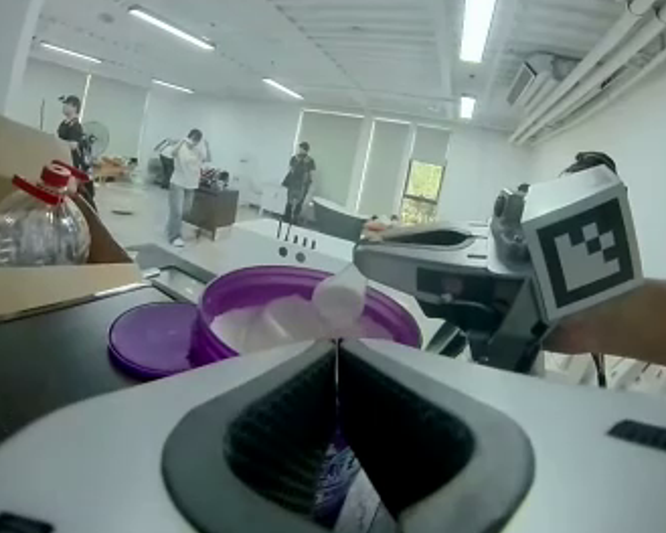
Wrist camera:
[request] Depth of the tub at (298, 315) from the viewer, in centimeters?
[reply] Its depth is about 27.4 cm.
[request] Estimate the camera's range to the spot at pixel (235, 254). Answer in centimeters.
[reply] It's roughly 327.6 cm from the lens.
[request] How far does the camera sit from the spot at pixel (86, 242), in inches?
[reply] Its depth is about 24.0 in.
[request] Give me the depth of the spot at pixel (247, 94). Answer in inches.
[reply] The camera is 163.9 in from the spot at pixel (247, 94).
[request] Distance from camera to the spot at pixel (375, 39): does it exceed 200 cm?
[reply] yes
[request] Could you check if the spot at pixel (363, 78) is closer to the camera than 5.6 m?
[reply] yes
